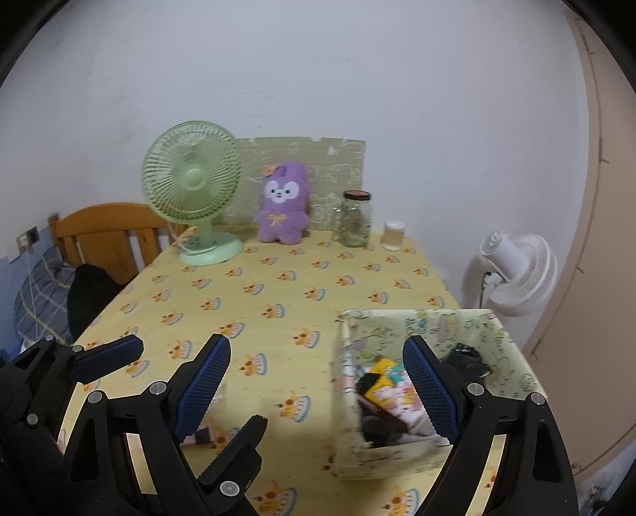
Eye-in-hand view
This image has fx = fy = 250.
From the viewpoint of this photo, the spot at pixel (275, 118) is 57.3cm away.
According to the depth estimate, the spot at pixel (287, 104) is 55.3cm from the camera.
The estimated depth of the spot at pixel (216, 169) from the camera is 41.9cm.
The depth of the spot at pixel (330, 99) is 54.2cm.
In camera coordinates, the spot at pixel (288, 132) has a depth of 59.3cm.
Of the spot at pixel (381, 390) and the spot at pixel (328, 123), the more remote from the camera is the spot at pixel (328, 123).
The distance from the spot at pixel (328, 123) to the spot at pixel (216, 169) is 34.7cm.
